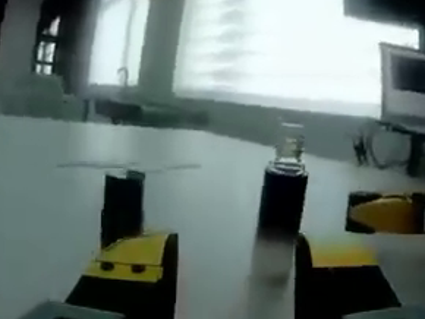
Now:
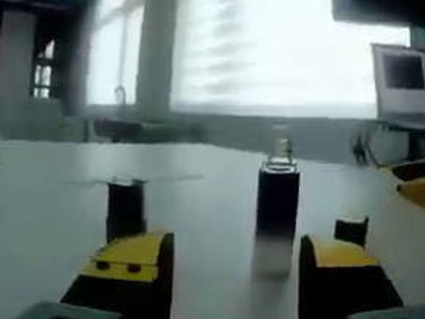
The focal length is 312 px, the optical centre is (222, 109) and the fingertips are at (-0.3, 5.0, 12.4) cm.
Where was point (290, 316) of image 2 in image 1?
[287, 317]
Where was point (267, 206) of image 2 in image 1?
[270, 207]
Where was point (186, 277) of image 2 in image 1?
[189, 277]
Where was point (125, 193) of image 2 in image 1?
[124, 187]
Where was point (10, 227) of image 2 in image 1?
[3, 209]
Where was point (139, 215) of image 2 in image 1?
[139, 210]
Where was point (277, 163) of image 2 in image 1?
[285, 163]
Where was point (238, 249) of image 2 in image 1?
[236, 246]
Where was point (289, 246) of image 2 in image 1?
[290, 249]
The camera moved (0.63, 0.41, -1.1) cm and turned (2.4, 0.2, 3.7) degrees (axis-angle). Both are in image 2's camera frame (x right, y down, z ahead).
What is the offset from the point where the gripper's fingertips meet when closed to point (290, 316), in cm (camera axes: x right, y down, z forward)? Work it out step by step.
Same point in image 1: (287, 317)
Lens distortion: too large to triangulate
Depth ≈ 15.7 cm
Right of the camera ≈ 4.2 cm
Down from the camera ≈ 12.7 cm
Offset = (right, down, depth) − fingertips = (4.2, 12.7, 15.7) − (-0.3, 5.0, 12.4) = (4.5, 7.7, 3.3) cm
Would closing now pinch that exact spot? no
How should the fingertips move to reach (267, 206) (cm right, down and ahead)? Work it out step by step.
Same point in image 1: (270, 207)
Lens distortion: small
Without the rotation = (270, 207) rotated by (-2.4, -0.2, -3.7) degrees = (276, 218)
Disparity in y = 218 − 206 = 12 px
Pixels from centre = 218 − 109 = 109 px
Depth = (focal length × move down − pixels from centre × move ahead) ÷ disparity = (312 × 0.41 − 109 × (-1.1)) ÷ 12 = (127.92 − (-119.9)) ÷ 12 = 247.82 ÷ 12 = 20.7 cm
Right of the camera ≈ 3.1 cm
Down from the camera ≈ 6.7 cm
Offset = (right, down, depth) − fingertips = (3.1, 6.7, 20.7) − (-0.3, 5.0, 12.4) = (3.4, 1.7, 8.3) cm
Would closing now pinch that exact spot? no
